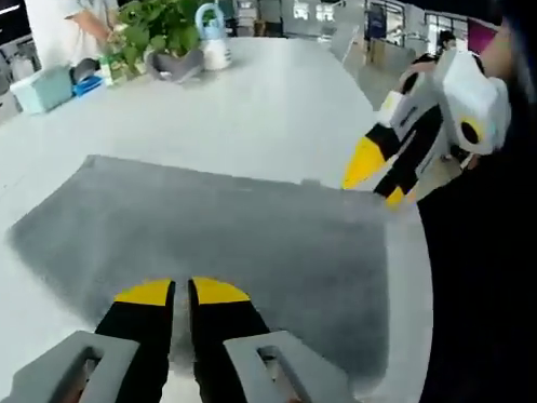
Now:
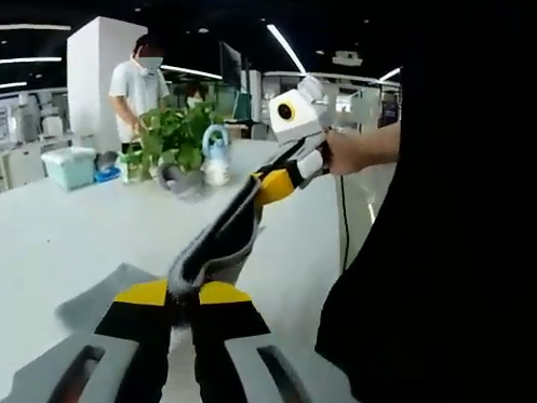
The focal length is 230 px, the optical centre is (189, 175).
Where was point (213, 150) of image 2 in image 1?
[209, 30]
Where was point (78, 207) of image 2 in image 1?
[58, 123]
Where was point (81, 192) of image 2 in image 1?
[61, 109]
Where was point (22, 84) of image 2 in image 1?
out of view
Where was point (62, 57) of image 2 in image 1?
[19, 4]
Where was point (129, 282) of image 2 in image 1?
[139, 185]
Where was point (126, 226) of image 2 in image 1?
[121, 122]
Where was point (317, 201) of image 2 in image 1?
[336, 81]
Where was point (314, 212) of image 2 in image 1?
[339, 90]
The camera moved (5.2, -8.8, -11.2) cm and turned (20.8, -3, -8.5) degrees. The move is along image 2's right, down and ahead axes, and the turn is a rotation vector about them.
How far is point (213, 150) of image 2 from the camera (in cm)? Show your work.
Match in image 1: (209, 30)
Lens distortion: too large to triangulate
Estimated depth ≈ 77.0 cm
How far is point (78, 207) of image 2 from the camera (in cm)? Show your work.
Match in image 1: (58, 123)
Lens distortion: too large to triangulate
Estimated depth ≈ 65.2 cm
